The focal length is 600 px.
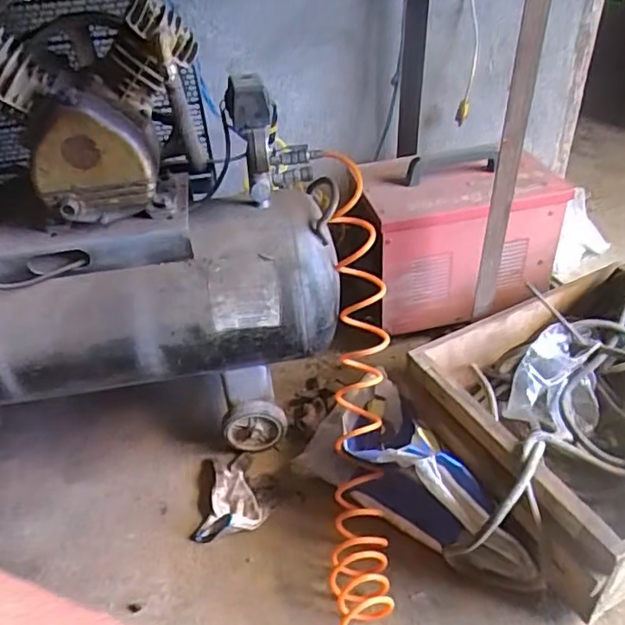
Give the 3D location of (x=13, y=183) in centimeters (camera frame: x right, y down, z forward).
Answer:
(-52.0, -22.4, 104.7)

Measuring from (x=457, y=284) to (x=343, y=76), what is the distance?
1.774ft

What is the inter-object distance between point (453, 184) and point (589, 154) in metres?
1.231

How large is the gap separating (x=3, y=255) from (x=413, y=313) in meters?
0.768

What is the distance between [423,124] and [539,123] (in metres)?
0.310

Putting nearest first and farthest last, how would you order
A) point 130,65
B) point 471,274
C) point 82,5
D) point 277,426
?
point 130,65 → point 82,5 → point 277,426 → point 471,274

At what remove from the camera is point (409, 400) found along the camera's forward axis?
1.061 metres

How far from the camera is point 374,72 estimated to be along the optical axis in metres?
1.339

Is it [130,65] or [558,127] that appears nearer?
[130,65]

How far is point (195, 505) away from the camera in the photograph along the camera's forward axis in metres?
1.035

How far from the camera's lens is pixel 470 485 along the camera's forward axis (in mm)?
886

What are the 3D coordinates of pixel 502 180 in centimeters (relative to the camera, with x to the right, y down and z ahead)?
(30.7, -21.2, 97.0)

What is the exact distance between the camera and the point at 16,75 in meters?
0.768

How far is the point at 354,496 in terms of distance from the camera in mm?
978

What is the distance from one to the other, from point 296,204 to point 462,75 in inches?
28.05

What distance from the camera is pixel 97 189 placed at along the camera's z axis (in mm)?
840

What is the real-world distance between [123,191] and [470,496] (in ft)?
2.172

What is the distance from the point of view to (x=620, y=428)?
1065 mm

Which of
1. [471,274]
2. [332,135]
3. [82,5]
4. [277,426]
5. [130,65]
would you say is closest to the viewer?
[130,65]

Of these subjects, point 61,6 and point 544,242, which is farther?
point 544,242

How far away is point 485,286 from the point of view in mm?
1113

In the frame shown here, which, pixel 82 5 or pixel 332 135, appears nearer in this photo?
pixel 82 5

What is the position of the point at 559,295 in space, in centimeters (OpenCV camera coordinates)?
(48.5, -3.3, 118.2)
